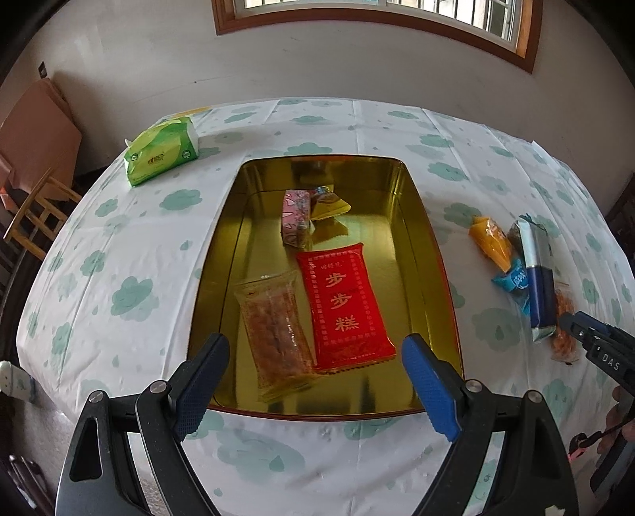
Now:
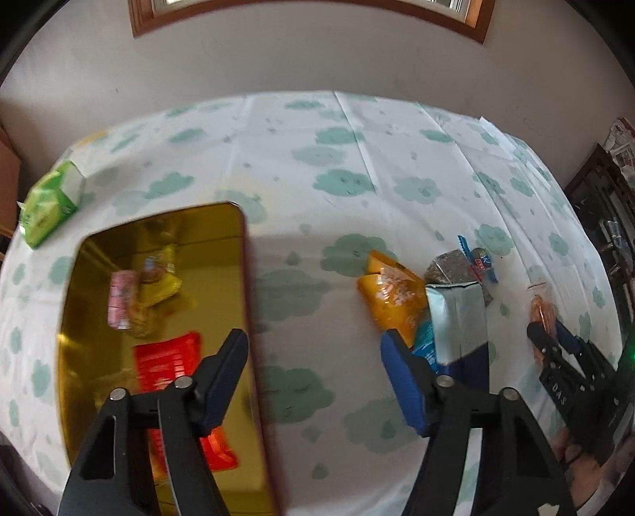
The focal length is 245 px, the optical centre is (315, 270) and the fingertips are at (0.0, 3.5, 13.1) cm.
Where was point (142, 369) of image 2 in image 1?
[312, 266]
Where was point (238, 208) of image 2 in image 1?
[402, 163]
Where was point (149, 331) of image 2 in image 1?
[307, 244]
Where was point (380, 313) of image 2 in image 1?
[488, 247]
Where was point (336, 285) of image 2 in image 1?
[455, 230]
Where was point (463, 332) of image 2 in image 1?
[540, 253]
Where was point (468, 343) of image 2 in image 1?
[543, 260]
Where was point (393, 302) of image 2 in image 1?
[497, 237]
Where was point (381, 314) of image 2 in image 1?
[489, 247]
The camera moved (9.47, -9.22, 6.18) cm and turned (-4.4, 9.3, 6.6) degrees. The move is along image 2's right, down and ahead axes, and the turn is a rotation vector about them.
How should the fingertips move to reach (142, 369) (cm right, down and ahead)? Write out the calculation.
Same point in image 1: (312, 266)
Lens distortion: too large to triangulate
Estimated depth ≈ 14.2 cm
Right of the camera ≈ -13.3 cm
Down from the camera ≈ 7.6 cm
From the fingertips = (right, down, depth) − fingertips = (-13.3, 7.6, 14.2) − (0.0, 3.5, 13.1) = (-13.3, 4.1, 1.1) cm
Between the fingers? no
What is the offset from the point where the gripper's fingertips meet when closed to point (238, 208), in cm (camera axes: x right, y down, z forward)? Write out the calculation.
Same point in image 1: (402, 163)
Lens distortion: too large to triangulate
Estimated depth ≈ 16.7 cm
Right of the camera ≈ -5.6 cm
Down from the camera ≈ -4.5 cm
From the fingertips = (right, down, depth) − fingertips = (-5.6, -4.5, 16.7) − (0.0, 3.5, 13.1) = (-5.6, -8.0, 3.6) cm
Between the fingers? no
